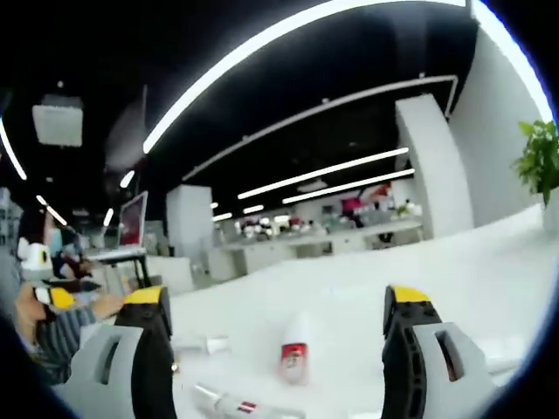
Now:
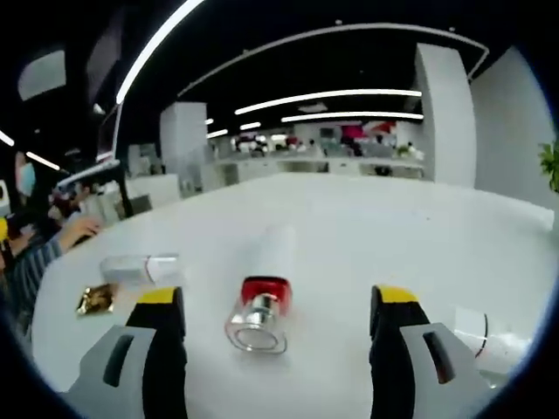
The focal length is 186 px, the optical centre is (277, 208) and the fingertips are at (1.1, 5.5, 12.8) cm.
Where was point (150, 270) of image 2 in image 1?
[209, 347]
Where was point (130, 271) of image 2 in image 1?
[192, 348]
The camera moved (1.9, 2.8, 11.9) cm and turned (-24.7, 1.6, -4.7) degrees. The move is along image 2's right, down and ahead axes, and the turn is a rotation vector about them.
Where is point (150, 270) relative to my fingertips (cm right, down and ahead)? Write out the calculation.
Match in image 1: (209, 347)
Lens distortion: too large to triangulate
Depth by eye ~ 16.8 cm
Right of the camera ~ -14.6 cm
Down from the camera ~ 7.1 cm
From the fingertips = (right, down, depth) - fingertips = (-14.6, 7.1, 16.8) - (1.1, 5.5, 12.8) = (-15.7, 1.6, 4.0) cm
Would closing now pinch that exact spot? no
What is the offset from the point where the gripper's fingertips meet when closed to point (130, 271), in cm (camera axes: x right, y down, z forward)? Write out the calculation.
Match in image 1: (192, 348)
Lens distortion: too large to triangulate
Depth by eye ~ 15.7 cm
Right of the camera ~ -17.2 cm
Down from the camera ~ 7.4 cm
From the fingertips = (right, down, depth) - fingertips = (-17.2, 7.4, 15.7) - (1.1, 5.5, 12.8) = (-18.3, 1.9, 2.9) cm
Would closing now pinch that exact spot? no
